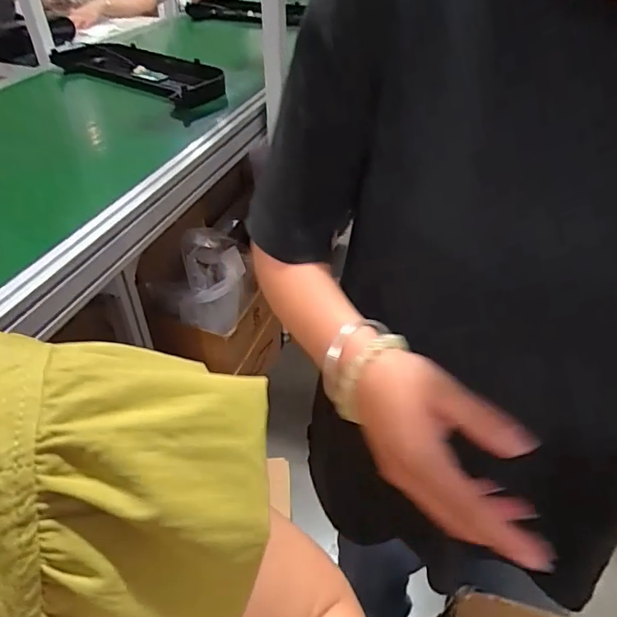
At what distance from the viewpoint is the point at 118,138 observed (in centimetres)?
136.4

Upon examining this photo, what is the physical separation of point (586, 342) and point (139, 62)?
1.342 meters

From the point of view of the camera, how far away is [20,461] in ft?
0.448

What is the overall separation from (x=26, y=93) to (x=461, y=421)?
1.549 m

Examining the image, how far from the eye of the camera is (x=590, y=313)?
1.178 feet

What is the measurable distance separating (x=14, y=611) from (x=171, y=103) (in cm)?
120.4

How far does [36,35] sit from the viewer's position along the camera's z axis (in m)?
1.382

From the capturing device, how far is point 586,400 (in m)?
0.392

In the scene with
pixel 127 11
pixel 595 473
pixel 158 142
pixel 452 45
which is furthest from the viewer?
pixel 127 11

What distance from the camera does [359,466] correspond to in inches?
22.96

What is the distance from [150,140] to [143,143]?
0.043m

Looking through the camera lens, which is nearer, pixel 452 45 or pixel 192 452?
pixel 192 452

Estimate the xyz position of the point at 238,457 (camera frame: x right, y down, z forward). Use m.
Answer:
(-0.023, 0.048, 0.157)

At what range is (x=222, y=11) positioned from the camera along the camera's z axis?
1847 mm

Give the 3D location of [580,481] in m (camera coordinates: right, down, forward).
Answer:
(0.225, 0.143, 0.402)

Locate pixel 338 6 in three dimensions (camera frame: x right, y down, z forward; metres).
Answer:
(0.020, -0.197, 0.319)

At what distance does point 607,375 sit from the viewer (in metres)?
0.378

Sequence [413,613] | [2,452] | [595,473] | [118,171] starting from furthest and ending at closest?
[118,171]
[413,613]
[595,473]
[2,452]

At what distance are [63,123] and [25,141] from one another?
16.2cm

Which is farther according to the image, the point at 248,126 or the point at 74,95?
the point at 74,95

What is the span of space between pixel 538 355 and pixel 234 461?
1.018 feet

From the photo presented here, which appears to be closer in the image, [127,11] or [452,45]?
[452,45]

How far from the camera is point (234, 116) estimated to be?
3.458ft
